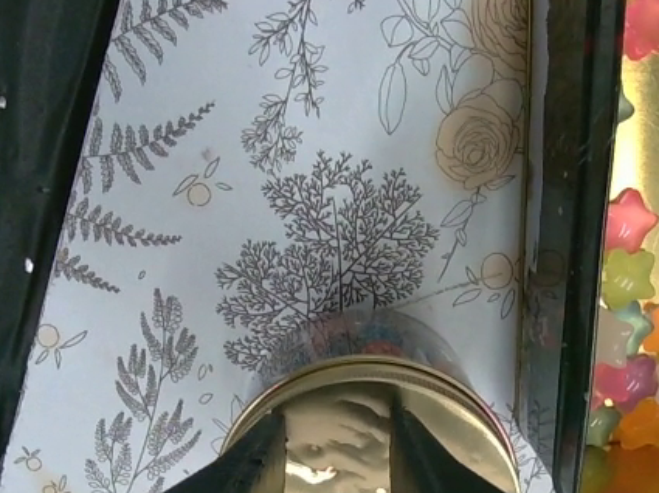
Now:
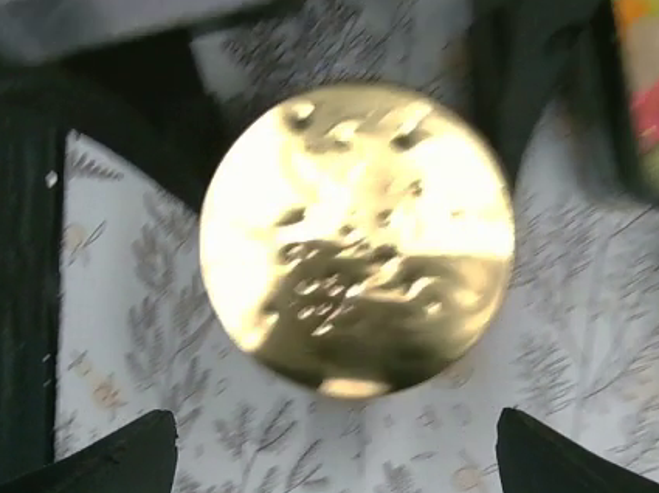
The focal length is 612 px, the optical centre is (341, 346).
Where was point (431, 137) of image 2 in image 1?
moved
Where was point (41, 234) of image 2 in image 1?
[5, 321]
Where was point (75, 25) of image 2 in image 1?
moved
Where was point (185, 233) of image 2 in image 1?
[177, 362]
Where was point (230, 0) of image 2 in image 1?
moved
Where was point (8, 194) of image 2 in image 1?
out of view
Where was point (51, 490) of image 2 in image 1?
on the gripper
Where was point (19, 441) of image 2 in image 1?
out of view
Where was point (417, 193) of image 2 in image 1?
moved
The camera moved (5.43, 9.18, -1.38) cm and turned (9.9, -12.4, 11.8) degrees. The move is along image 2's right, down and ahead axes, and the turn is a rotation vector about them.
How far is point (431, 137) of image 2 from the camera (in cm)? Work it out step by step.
Match in image 1: it moved, so can't triangulate
Estimated depth ≈ 14.9 cm
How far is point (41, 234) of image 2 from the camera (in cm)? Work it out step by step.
Match in image 1: (5, 321)
Lens distortion: small
With the camera's turn undone = (5, 321) rotated by (-9.9, 12.4, -11.8) degrees = (169, 476)
Shift in y = 476 − 234 = 242 px
Pixels from centre = 476 − 346 = 130 px
Depth = (focal length × move down − pixels from centre × move ahead) ÷ shift = (612 × 9.18 − 130 × (-1.38)) ÷ 242 = (5618.16 − (-179.4)) ÷ 242 = 5797.56 ÷ 242 = 24.0 cm
